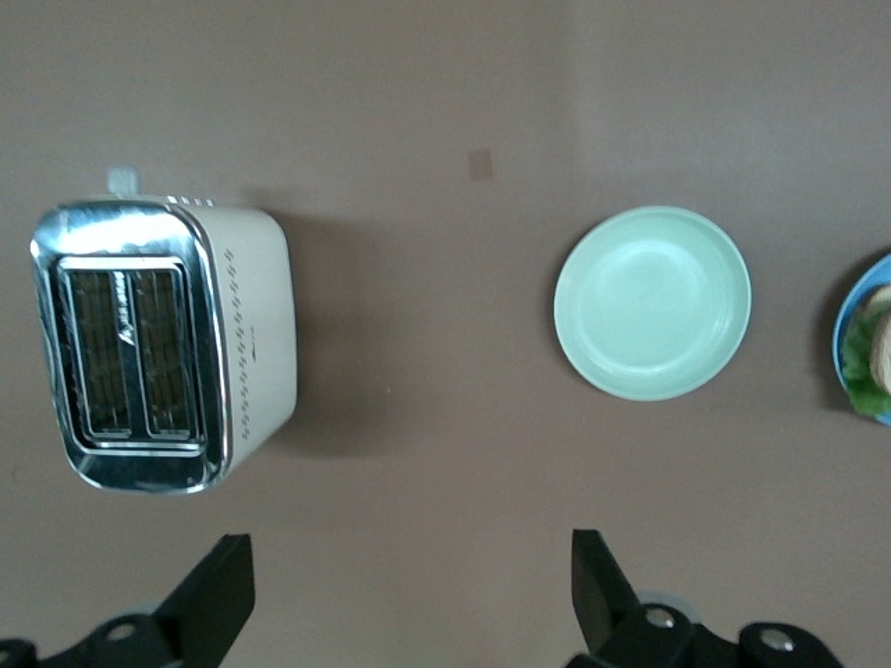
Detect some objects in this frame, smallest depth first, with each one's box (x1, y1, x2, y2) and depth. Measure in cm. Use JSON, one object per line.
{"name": "white and silver toaster", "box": [31, 196, 298, 493], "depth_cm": 44.0}
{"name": "green lettuce leaf", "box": [841, 312, 891, 416], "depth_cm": 54.4}
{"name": "mint green plate", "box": [554, 207, 752, 401], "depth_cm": 57.1}

